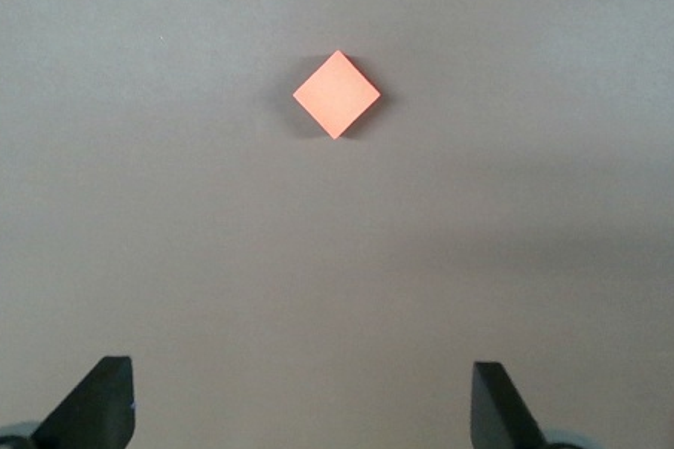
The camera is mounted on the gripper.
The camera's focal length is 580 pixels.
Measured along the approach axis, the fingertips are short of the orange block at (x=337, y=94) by 40.0 centimetres.
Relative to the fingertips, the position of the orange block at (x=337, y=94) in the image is higher.
